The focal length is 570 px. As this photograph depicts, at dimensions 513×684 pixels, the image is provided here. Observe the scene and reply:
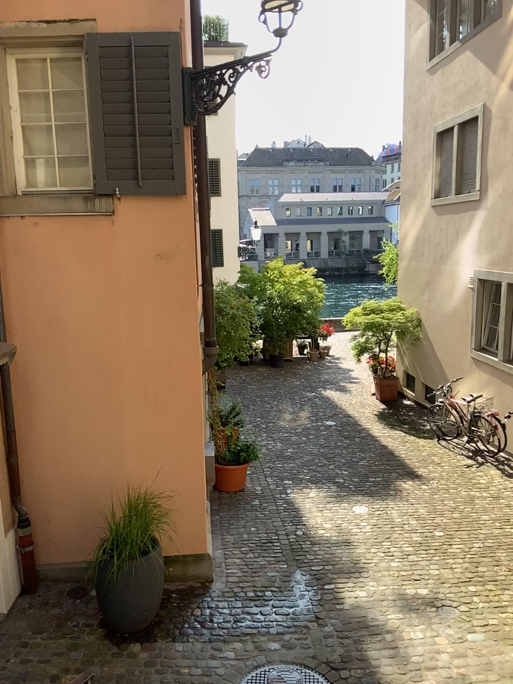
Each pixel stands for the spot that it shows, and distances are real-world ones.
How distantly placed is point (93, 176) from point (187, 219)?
0.84 metres

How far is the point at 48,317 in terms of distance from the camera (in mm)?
4891

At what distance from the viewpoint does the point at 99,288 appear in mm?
4855

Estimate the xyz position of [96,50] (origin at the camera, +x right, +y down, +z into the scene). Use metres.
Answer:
(-1.28, -2.29, 4.51)

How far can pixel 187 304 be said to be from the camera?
192 inches

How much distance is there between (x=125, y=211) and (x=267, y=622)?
3.61 meters

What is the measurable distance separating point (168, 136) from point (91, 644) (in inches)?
161

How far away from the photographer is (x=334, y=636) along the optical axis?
4488 mm

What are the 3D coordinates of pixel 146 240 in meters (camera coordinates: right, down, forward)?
(-0.93, -0.84, 4.80)

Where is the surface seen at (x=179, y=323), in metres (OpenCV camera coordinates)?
(-0.68, -0.14, 4.91)

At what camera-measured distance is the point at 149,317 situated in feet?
16.1

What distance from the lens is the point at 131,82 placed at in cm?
455

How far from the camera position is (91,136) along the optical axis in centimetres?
463

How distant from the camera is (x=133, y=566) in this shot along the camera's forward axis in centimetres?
437

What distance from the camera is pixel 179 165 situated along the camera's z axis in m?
4.64
